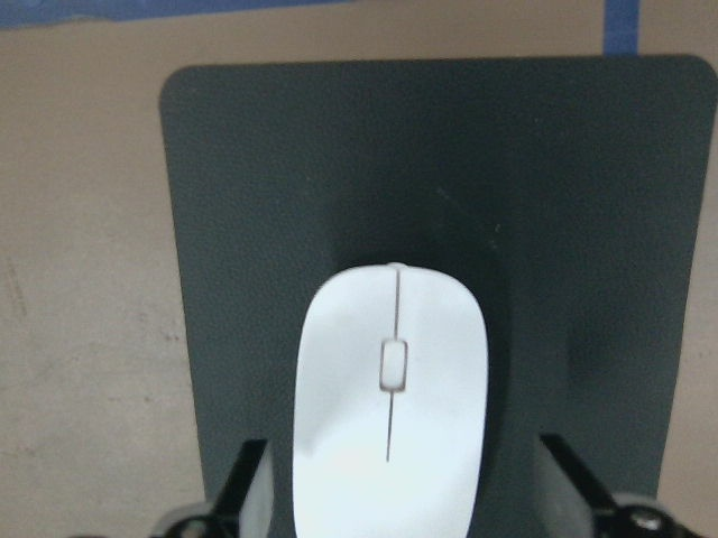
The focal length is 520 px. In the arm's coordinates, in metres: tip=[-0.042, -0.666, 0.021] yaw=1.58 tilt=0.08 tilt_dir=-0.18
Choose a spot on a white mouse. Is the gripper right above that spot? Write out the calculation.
White mouse: at (390, 404)
Going straight down, the gripper lands at: (399, 454)
Error right in the picture: about -0.003 m
Error up in the picture: about 0.017 m
Picture right, in the arm's axes = (cos(yaw), sin(yaw)) = (cos(1.58), sin(1.58)) = (-0.009, 1.000)
Picture up, in the arm's axes = (-sin(yaw), cos(yaw)) = (-1.000, -0.009)
Move = error right * picture right + error up * picture up = -0.003 * (-0.009, 1.000) + 0.017 * (-1.000, -0.009) = (-0.017, -0.003) m
New position = tip + move = (-0.042, -0.666) + (-0.017, -0.003) = (-0.059, -0.669) m
Length of the move = sqrt((-0.017)^2 + (-0.003)^2) = 0.017 m
Lined up (within 0.02 m)? 0.017 < 0.02, so yes
